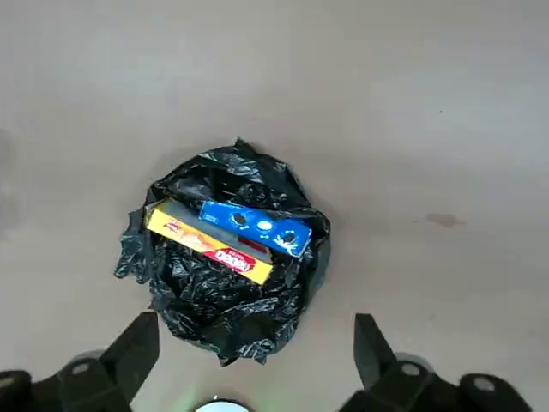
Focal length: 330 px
Query: Tell me how far into the scene the black bag seen at (225, 314) sits, measured from the camera. (in cm) Digits only.
Result: 61.8
Query: For the surface at (316, 21) and the surface at (219, 295), whose distance to the camera is larger?
Result: surface at (219, 295)
Query: How far off is the surface at (262, 366) from whoever took this picture, in cm? Digits only.
Result: 68.4
Query: Any idea how far the surface at (262, 366) is from the black bag seen at (225, 314), in cm? Digits only.
Result: 15.7
Query: The surface at (137, 179) vs the surface at (167, 360): is the first one farther from the camera? Write 1 for yes and 0 for no.
Result: 0
